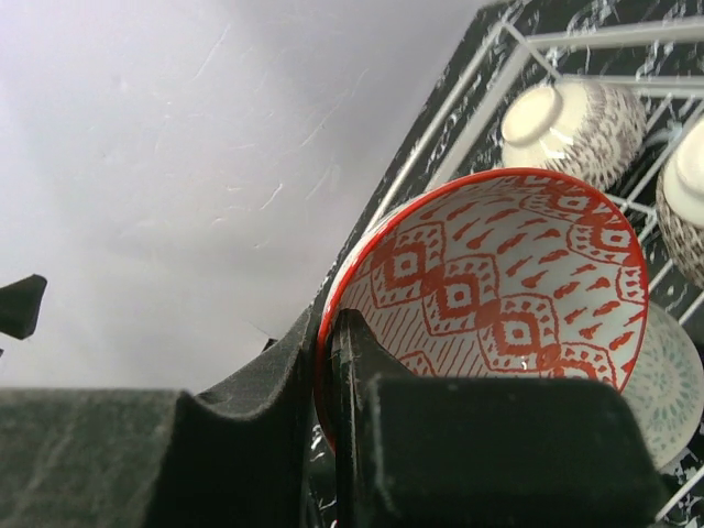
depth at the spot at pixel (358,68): 0.686 m
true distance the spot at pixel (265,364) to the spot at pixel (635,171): 0.373 m
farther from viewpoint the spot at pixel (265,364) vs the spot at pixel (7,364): the spot at pixel (7,364)
